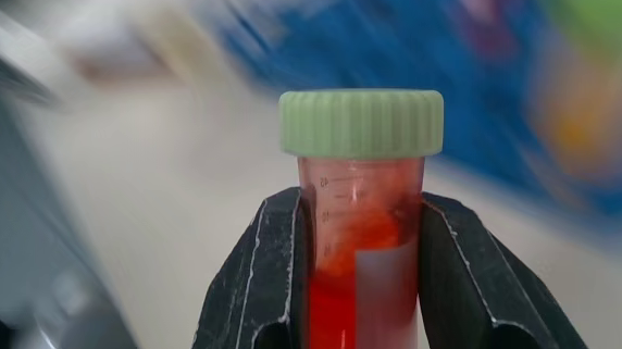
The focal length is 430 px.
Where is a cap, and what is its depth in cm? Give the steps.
Position in the image: (324, 123)
Endpoints: (281, 123), (443, 123)
Size in pixels = 443 − 281 = 162 px
Actual size ≈ 3.1 cm
Depth = focal length × actual size ÷ size in pixels = 430 × 3.1 ÷ 162 = 8.2 cm
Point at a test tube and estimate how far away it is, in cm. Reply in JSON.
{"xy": [361, 144], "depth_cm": 7.5}
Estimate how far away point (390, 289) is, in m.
0.085
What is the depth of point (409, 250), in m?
0.086
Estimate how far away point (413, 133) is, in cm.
7.8
